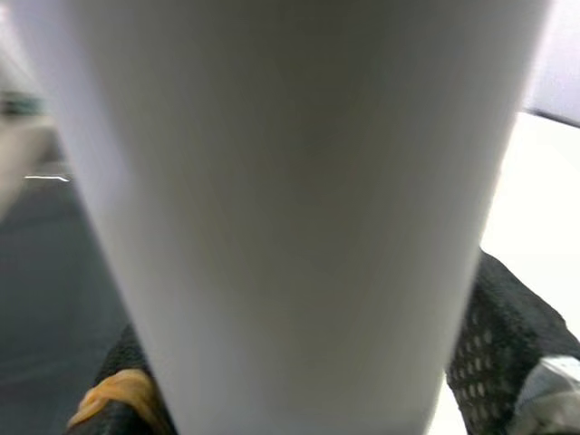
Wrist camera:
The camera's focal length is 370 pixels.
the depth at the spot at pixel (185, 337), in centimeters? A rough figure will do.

5 cm

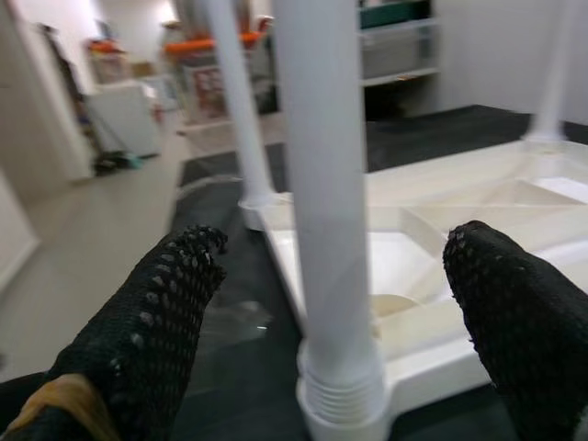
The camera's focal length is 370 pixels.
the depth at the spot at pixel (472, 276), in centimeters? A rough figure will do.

9 cm

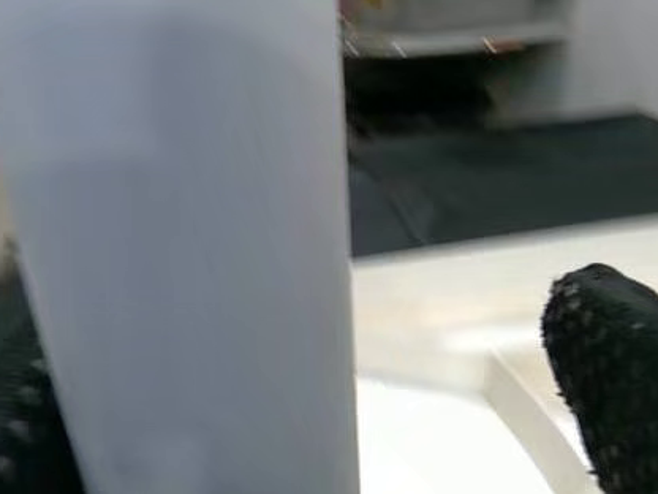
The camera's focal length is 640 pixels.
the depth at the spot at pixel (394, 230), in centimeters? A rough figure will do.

63 cm

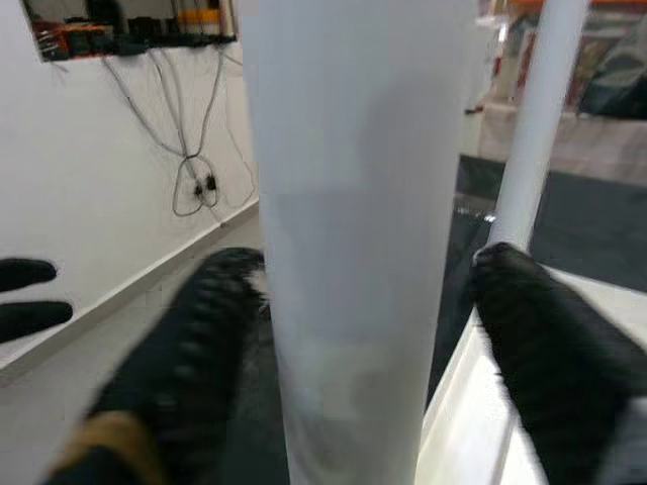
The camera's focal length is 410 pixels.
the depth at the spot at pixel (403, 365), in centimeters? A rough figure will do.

8 cm

